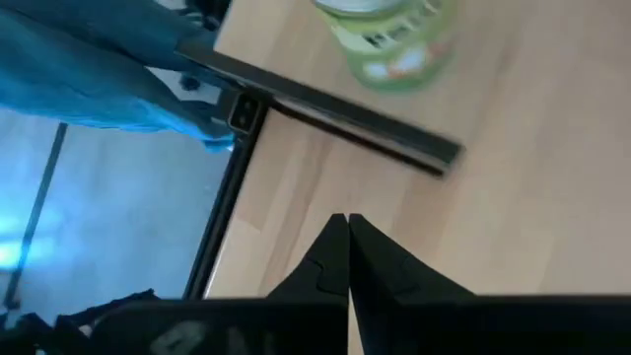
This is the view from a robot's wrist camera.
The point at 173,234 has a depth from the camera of 1455 mm.
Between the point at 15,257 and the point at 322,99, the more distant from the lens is the point at 15,257.
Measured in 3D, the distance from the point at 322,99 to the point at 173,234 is 1458 mm.
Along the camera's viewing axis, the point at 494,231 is 307 mm out.
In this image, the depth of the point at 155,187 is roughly 1504 mm.
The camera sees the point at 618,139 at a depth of 278 mm.
